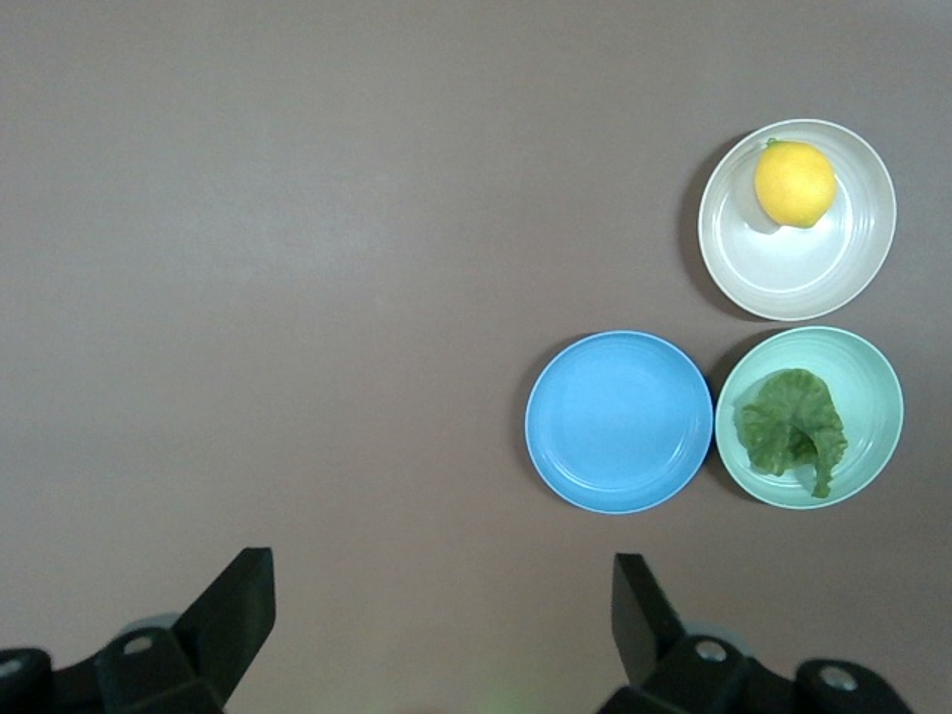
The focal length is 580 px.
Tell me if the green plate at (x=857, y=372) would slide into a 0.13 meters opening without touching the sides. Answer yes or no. no
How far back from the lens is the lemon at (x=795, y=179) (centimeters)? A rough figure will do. around 53 centimeters
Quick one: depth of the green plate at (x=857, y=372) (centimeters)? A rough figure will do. around 61 centimeters
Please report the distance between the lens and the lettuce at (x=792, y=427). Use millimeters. around 616 millimeters
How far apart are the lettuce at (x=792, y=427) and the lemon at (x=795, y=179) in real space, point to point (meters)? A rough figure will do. around 0.26 meters
